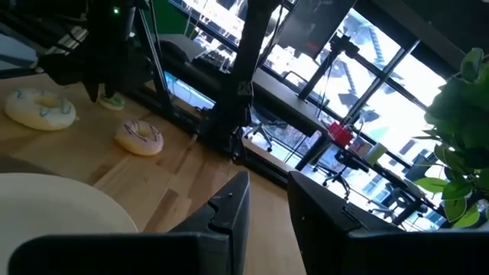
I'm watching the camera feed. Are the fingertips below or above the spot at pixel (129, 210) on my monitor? Above
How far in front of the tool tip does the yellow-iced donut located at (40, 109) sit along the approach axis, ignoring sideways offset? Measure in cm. 24.2 cm
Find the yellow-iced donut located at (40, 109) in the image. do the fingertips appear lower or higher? Lower
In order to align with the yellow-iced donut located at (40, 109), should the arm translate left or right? Left
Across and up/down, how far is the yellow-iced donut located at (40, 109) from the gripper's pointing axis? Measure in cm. Left 30.8 cm, down 2.8 cm
